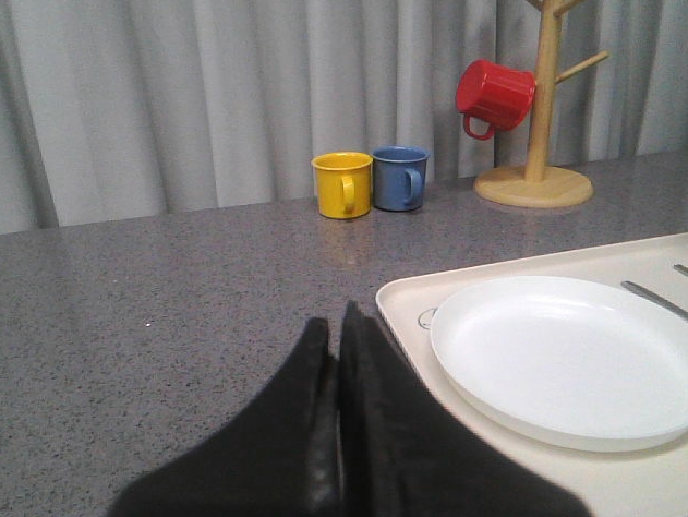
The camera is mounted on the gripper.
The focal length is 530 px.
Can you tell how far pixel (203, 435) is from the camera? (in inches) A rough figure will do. 14
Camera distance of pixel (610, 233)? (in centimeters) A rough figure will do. 60
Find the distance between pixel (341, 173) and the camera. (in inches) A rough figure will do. 25
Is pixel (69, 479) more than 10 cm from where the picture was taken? Yes.
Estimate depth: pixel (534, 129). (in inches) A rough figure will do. 27
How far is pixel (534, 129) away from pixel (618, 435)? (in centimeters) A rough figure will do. 48
